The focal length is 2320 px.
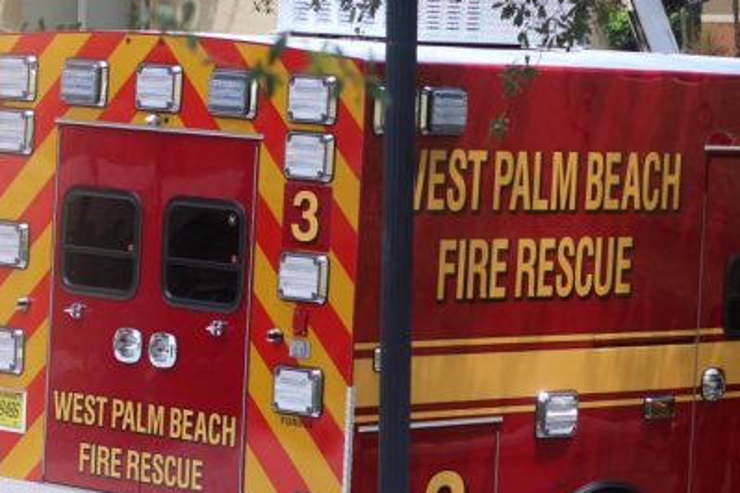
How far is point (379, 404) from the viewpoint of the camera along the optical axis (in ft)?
30.0

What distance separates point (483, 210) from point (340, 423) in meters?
1.12

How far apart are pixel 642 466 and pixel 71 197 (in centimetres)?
277

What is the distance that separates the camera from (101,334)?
10.1m

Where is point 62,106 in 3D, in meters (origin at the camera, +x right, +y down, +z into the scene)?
(-1.33, -0.60, 10.17)

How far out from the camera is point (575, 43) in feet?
34.9

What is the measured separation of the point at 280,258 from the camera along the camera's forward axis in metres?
9.37

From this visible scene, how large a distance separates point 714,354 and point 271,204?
233 centimetres

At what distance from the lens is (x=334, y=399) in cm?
920

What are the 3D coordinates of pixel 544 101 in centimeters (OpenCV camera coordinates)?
(73, -61, 977)

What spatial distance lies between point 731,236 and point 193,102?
8.43ft

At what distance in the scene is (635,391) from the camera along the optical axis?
33.3ft

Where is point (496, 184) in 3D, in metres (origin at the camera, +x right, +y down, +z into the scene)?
(0.52, -0.26, 9.65)

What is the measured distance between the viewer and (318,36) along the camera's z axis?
10.3 m

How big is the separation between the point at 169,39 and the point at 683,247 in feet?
8.26

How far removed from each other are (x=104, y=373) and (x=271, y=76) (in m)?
5.93

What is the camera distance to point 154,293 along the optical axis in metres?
9.86

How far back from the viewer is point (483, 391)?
9.62 metres
